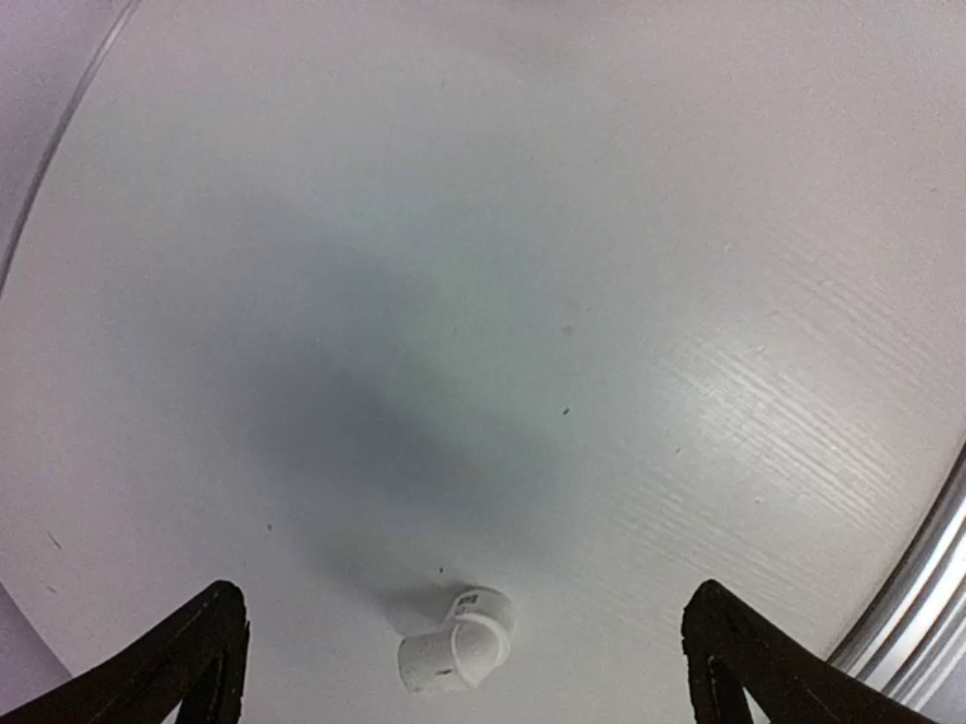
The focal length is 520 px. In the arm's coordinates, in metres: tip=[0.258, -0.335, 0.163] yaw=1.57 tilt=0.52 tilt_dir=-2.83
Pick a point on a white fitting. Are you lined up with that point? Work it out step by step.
White fitting: pixel (450, 656)
Where the gripper would land: (527, 471)
Offset right in the picture ≈ -0.030 m
Offset up in the picture ≈ -0.080 m
Picture right, in the arm's axes = (cos(yaw), sin(yaw)) = (cos(1.57), sin(1.57)) = (0.001, 1.000)
Picture up, in the arm's axes = (-sin(yaw), cos(yaw)) = (-1.000, 0.001)
Move = offset right · picture right + offset up · picture up = -0.030 · (0.001, 1.000) + (-0.080) · (-1.000, 0.001) = (0.080, -0.030) m
New position = tip + move = (0.258, -0.335) + (0.080, -0.030) = (0.338, -0.365) m
Length of the move = √(0.080² + (-0.030)²) = 0.085 m
Lined up (within 0.02 m)? 0.085 ≥ 0.02, so no
